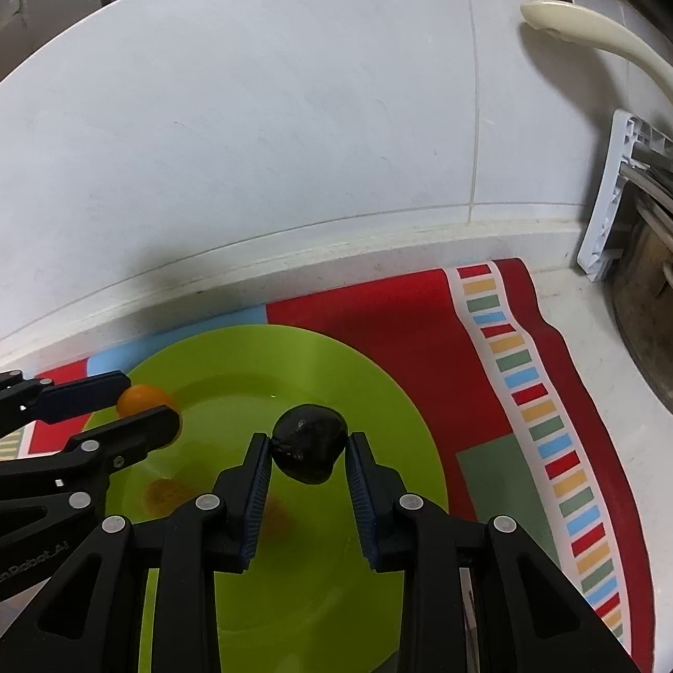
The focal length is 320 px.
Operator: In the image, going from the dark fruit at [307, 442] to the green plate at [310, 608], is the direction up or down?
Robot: Down.
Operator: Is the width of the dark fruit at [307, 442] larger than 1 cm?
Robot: Yep.
